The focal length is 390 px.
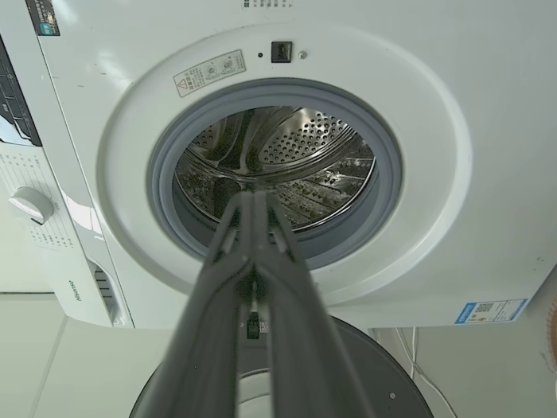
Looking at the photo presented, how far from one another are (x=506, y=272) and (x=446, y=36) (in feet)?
1.43

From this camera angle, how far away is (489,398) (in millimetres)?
928

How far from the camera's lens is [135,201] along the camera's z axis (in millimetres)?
527

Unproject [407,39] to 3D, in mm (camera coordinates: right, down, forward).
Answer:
(127, -168, 386)

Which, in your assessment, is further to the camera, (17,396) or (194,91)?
(17,396)

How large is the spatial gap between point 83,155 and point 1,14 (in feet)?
0.56

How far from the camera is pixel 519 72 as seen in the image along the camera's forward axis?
0.42 meters

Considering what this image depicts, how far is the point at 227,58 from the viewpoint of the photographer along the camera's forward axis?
40.3 centimetres

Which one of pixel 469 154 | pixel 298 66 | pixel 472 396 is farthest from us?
pixel 472 396

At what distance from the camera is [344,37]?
15.54 inches

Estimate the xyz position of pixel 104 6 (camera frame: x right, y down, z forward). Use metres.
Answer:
(-0.162, -0.188, 0.340)

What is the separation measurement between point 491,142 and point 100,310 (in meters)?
0.65

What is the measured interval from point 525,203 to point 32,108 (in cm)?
63.8

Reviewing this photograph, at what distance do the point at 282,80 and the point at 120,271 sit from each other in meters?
0.39

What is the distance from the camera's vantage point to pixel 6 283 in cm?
148.4

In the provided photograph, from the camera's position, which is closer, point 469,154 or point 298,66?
point 298,66

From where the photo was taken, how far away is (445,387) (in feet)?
3.72

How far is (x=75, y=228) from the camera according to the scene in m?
0.54

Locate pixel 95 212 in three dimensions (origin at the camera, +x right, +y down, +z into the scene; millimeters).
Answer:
(-251, 5, 518)

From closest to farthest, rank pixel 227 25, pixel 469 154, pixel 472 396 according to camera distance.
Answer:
pixel 227 25 → pixel 469 154 → pixel 472 396

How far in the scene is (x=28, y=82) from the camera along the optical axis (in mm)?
386

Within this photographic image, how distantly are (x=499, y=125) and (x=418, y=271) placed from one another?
266mm
